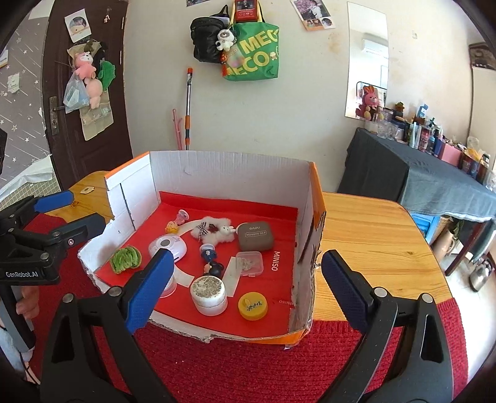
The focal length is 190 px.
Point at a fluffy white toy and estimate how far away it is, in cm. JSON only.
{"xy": [212, 231], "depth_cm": 27.3}
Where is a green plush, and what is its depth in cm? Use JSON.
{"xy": [126, 258], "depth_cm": 19.8}
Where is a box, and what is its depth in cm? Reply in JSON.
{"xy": [278, 181], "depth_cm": 28.1}
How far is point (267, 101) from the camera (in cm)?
111.2
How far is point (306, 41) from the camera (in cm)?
83.7
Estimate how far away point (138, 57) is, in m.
1.047
